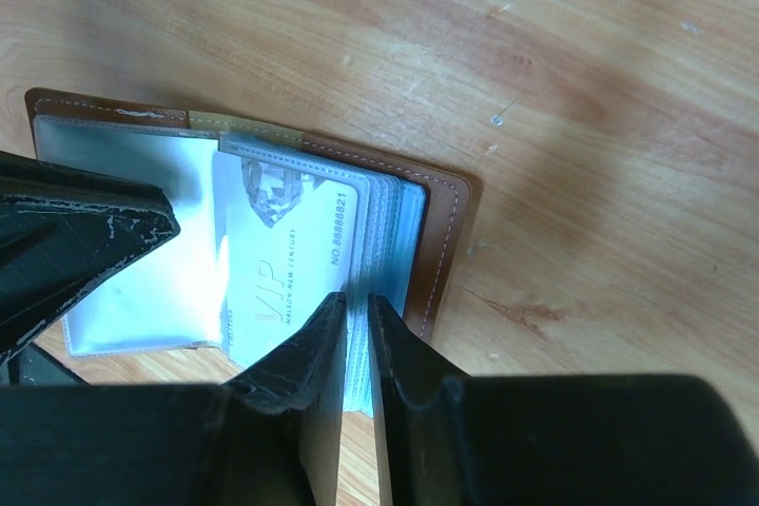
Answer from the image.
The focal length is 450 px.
Looking through the back of a transparency of this image, is the pale printed credit card near (289,206) on the right or left of the leather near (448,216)?
=> Right
If this photo were rotated a quarter turn clockwise, would the leather end up above or below the pale printed credit card near (289,206)?
=> Below
